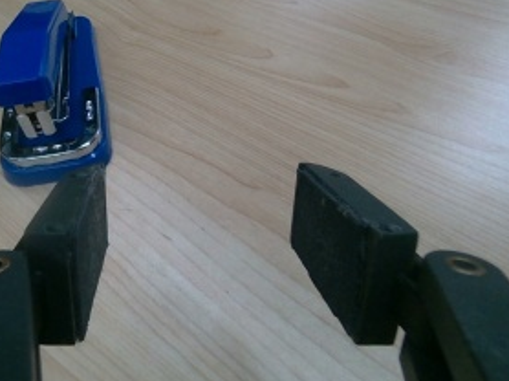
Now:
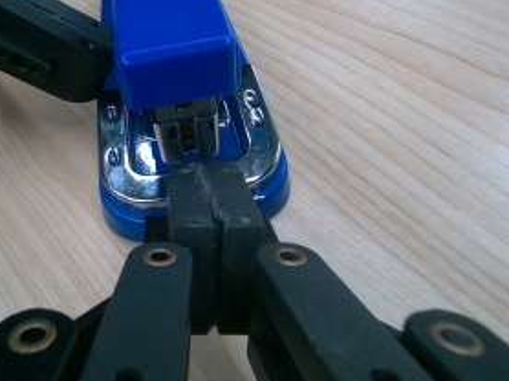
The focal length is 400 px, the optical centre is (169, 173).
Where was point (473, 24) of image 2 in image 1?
[241, 141]
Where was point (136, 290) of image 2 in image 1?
on the gripper
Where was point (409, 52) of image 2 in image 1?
[195, 168]
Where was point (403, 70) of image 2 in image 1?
[190, 185]
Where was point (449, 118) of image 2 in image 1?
[215, 223]
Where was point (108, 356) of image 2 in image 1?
on the gripper
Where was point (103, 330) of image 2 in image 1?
on the gripper
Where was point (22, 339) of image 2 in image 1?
on the gripper
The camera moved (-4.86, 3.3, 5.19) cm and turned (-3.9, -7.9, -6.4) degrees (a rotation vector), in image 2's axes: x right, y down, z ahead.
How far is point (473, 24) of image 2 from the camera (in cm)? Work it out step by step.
Same point in image 1: (241, 141)
Lens distortion: small
With the camera's turn undone = (241, 141) rotated by (3.9, 7.9, 6.4) degrees = (305, 124)
Shift in x = 305 − 473 = -168 px
Pixels from centre = 305 − 169 = 136 px
Depth = (focal length × move right − pixels from centre × move ahead) / shift = (400 × (-4.86) − 136 × 5.19) / (-168) = (-1944 − 705.84) / (-168) = -2649.84 / (-168) = 15.8 cm
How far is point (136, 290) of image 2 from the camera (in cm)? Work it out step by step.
Same point in image 1: it moves with the camera, so can't triangulate
Depth ≈ 6.1 cm
